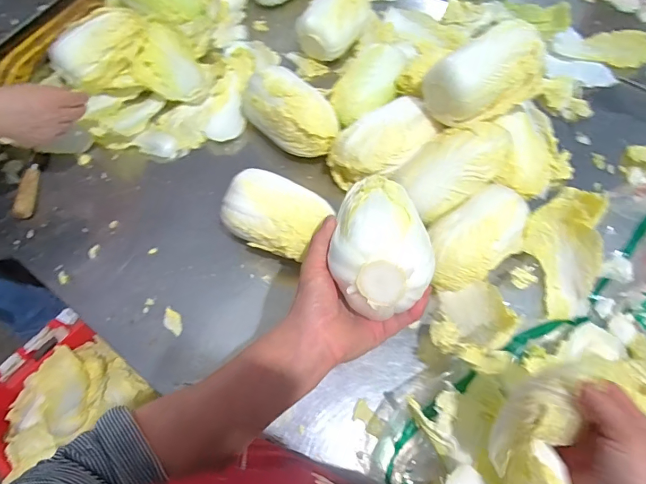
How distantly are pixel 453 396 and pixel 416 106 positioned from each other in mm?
422

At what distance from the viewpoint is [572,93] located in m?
0.765

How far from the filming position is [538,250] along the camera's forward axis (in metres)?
0.595

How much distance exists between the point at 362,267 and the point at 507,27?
453mm

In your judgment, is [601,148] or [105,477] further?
[601,148]

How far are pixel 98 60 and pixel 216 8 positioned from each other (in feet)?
0.901

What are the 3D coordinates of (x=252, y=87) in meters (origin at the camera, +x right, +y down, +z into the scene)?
(-0.116, -0.252, 0.685)

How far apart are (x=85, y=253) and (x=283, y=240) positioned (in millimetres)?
317

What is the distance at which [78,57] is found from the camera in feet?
2.419

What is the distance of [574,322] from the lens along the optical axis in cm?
54.8

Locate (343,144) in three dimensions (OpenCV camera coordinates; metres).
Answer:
(0.032, -0.148, 0.635)

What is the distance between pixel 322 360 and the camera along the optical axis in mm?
325

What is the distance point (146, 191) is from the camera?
682mm

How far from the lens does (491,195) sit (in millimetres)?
569

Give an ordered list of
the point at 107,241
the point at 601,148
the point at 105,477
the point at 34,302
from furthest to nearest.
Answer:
the point at 34,302, the point at 601,148, the point at 107,241, the point at 105,477

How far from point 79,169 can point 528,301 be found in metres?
0.732

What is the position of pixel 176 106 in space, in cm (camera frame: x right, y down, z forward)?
(-26.1, -24.2, 74.5)

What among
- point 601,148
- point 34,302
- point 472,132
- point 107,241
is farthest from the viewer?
point 34,302

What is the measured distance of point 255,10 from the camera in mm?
912

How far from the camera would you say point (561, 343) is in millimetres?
550

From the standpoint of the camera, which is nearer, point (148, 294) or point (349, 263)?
point (349, 263)

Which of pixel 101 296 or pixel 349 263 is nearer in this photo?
pixel 349 263

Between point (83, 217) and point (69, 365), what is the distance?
0.567 m
